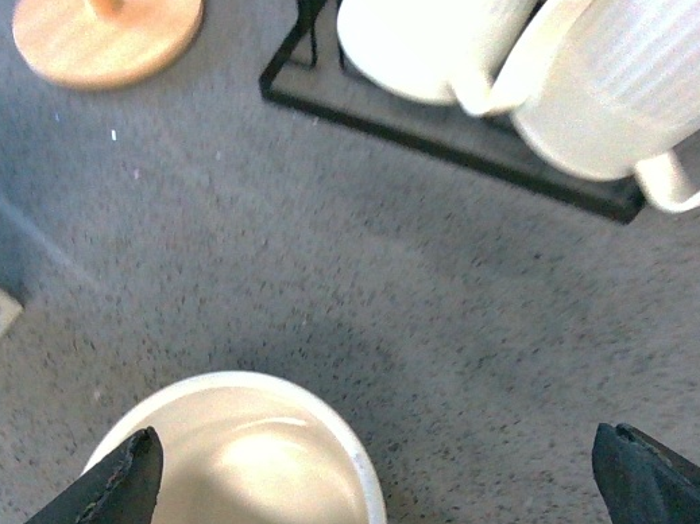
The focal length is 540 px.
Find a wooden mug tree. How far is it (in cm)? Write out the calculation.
Location: (91, 39)
Edge pixels: (15, 39), (190, 39)
Size in the image = 190 - 15 = 175 px
Actual size ≈ 12.3 cm
Depth = focal length · actual size / size in the image = 540 · 12.3 / 175 = 38.0 cm
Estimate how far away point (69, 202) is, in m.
0.318
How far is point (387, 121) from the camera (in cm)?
31.4
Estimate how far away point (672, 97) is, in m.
0.184
